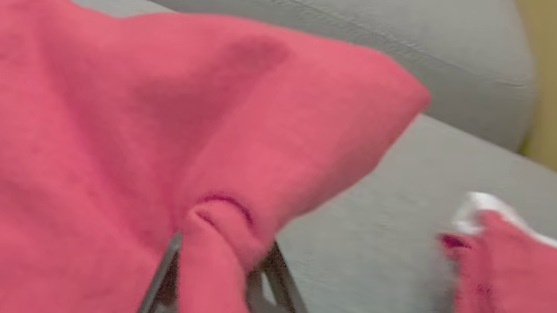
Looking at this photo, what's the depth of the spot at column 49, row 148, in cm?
Maybe 10.3 cm.
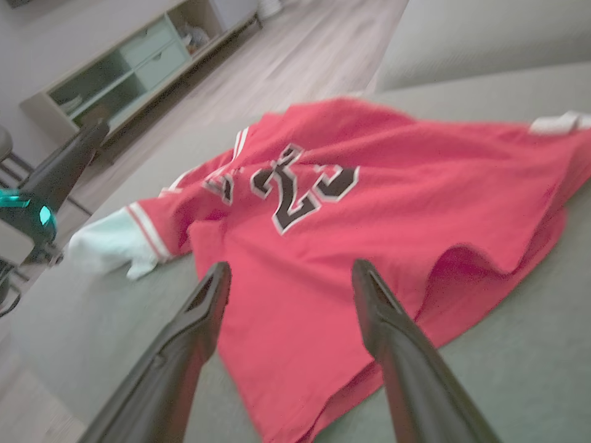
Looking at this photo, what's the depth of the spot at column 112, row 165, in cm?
Maybe 186.3 cm.
